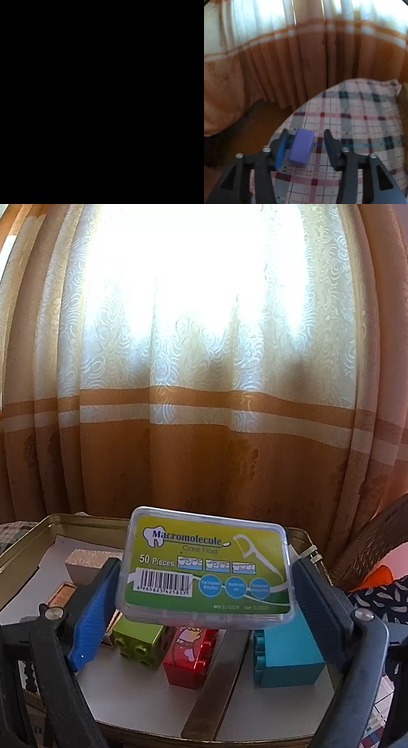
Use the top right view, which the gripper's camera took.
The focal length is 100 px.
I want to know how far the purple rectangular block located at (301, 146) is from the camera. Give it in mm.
That's 99mm.
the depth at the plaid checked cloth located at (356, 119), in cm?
The depth is 15.0cm.
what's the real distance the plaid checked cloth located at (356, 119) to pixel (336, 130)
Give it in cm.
Roughly 4.5cm.
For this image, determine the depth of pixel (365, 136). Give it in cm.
Around 12.7cm.
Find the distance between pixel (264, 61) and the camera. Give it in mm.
Around 672mm.
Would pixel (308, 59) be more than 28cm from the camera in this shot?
Yes.
